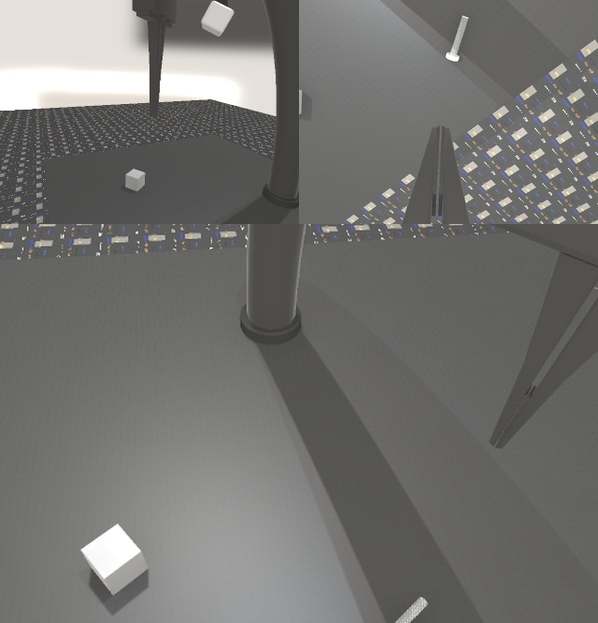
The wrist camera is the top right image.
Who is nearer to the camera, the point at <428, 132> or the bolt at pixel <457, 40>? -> bolt at pixel <457, 40>
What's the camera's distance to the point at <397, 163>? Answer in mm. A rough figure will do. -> 478
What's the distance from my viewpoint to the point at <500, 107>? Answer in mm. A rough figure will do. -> 426
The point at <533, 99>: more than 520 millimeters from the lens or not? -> yes
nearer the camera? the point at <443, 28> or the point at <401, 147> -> point at <443, 28>
